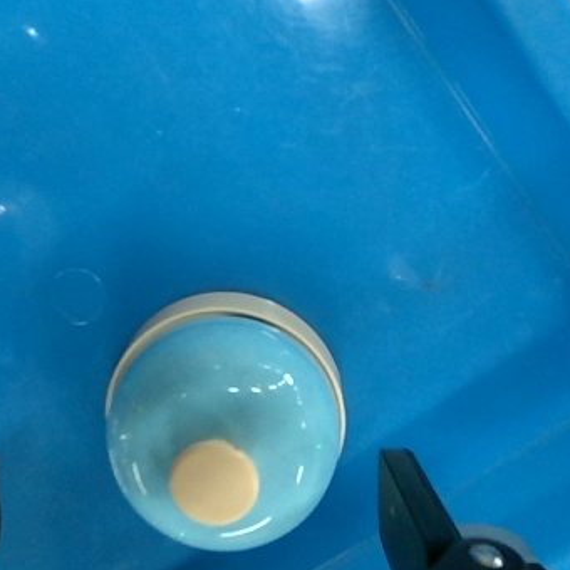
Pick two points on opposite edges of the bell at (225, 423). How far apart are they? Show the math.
Real span ~ 6.3 cm
Opposite edges: (225, 292), (225, 550)
Span in pixels = 550 - 292 = 258 px
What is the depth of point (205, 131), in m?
0.172
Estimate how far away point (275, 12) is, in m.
0.165
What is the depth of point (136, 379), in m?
0.148
